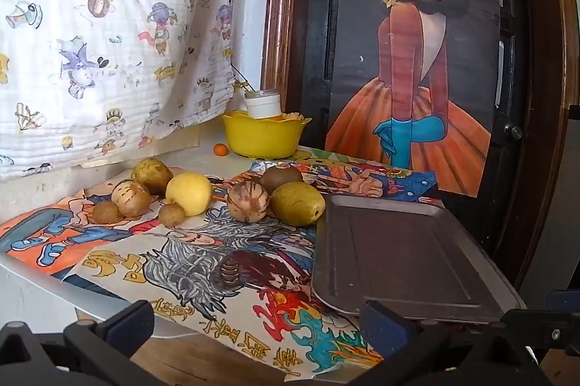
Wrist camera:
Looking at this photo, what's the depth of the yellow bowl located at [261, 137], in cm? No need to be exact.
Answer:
about 69 cm
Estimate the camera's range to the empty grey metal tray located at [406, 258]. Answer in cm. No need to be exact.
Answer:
about 33 cm
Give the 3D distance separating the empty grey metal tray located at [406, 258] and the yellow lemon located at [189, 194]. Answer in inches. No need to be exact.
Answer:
about 10 in
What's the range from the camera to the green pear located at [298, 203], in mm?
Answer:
about 369 mm
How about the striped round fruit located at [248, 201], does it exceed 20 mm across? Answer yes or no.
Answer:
yes
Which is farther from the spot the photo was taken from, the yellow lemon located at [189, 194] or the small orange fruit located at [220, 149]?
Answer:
the small orange fruit
